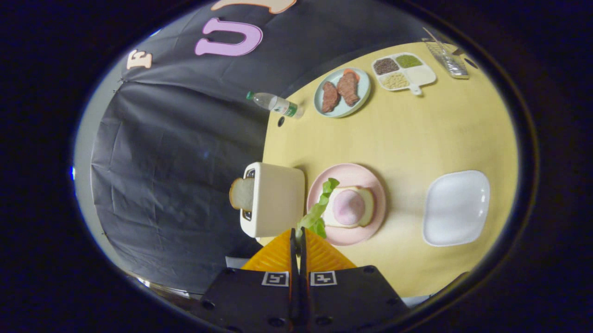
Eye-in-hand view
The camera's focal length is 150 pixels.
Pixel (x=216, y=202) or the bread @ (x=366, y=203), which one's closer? bread @ (x=366, y=203)
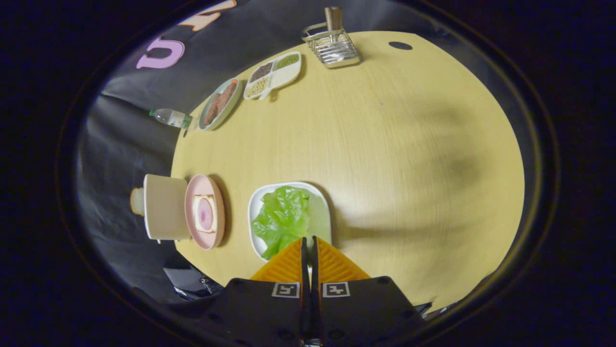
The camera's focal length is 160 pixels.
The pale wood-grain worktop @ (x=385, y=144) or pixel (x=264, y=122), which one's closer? pale wood-grain worktop @ (x=385, y=144)
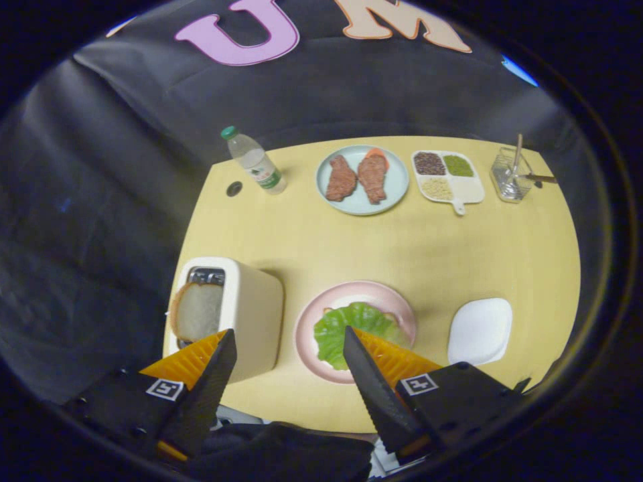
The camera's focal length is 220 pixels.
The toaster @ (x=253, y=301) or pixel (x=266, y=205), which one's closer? toaster @ (x=253, y=301)
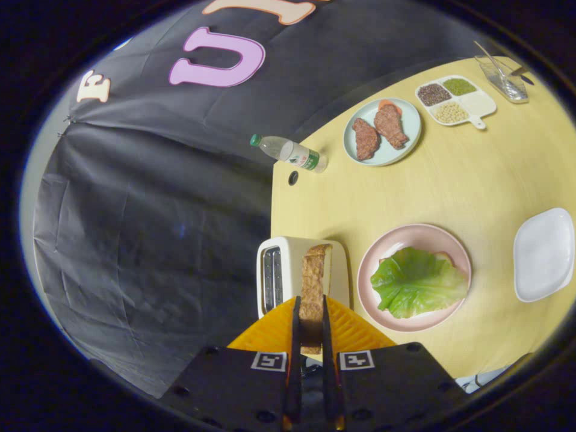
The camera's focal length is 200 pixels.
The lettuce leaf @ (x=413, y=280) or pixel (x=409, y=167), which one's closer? lettuce leaf @ (x=413, y=280)
